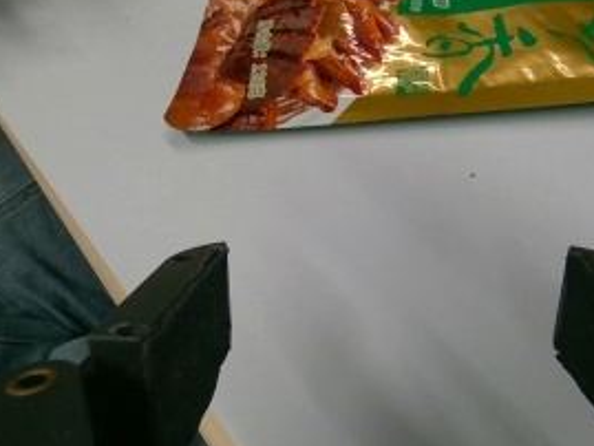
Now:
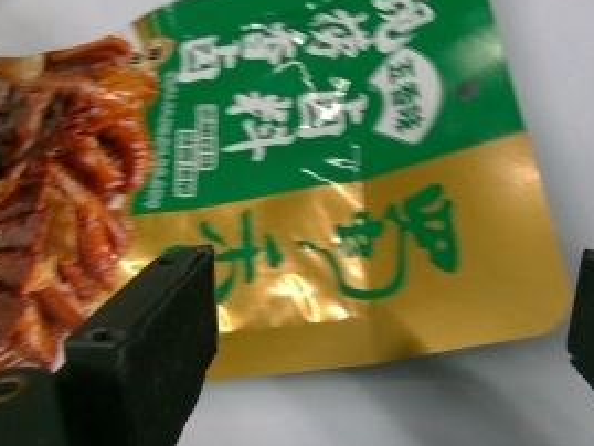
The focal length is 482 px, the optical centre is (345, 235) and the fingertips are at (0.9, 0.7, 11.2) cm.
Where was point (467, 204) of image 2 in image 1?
out of view
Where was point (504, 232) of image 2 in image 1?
out of view
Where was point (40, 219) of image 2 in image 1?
[314, 12]
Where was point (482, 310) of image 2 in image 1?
out of view
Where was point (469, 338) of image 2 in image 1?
out of view
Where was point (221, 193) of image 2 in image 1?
[473, 5]
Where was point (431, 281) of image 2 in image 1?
out of view
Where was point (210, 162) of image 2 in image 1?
out of view
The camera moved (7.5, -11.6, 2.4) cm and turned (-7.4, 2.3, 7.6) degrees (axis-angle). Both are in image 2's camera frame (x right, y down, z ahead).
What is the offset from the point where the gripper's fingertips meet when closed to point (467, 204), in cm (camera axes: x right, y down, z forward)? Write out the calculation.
Match in image 1: out of view, so can't triangulate
Depth ≈ 14.3 cm
Right of the camera = (x − centre x) × depth ÷ focal length = (467 − 345) × 14.3 ÷ 482 = 3.6 cm
Down from the camera = (y − centre y) × depth ÷ focal length = (204 − 235) × 14.3 ÷ 482 = -0.9 cm
Offset = (right, down, depth) − fingertips = (3.6, -0.9, 14.3) − (0.9, 0.7, 11.2) = (2.7, -1.6, 3.1) cm
If I closed now, would that point be between the fingertips? no
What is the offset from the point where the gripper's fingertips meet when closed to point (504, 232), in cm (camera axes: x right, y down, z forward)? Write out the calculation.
Match in image 1: out of view, so can't triangulate
Depth ≈ 13.6 cm
Right of the camera = (x − centre x) × depth ÷ focal length = (504 − 345) × 13.6 ÷ 482 = 4.5 cm
Down from the camera = (y − centre y) × depth ÷ focal length = (232 − 235) × 13.6 ÷ 482 = -0.1 cm
Offset = (right, down, depth) − fingertips = (4.5, -0.1, 13.6) − (0.9, 0.7, 11.2) = (3.6, -0.8, 2.4) cm
If I closed now, would that point be between the fingertips? no
